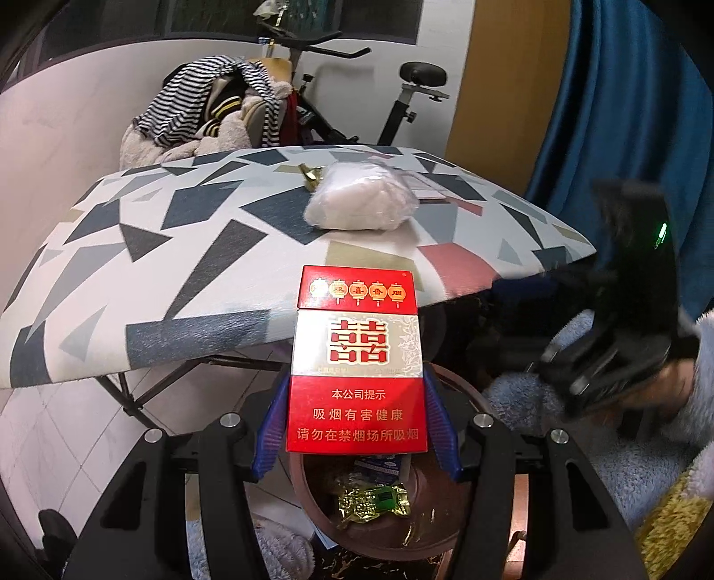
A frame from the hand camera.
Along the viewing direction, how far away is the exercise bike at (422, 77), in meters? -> Around 0.786 m
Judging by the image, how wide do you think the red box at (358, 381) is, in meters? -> Around 0.054 m
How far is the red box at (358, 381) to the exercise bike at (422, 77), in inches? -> Around 45.0 in
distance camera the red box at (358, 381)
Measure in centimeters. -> Around 10.6 cm
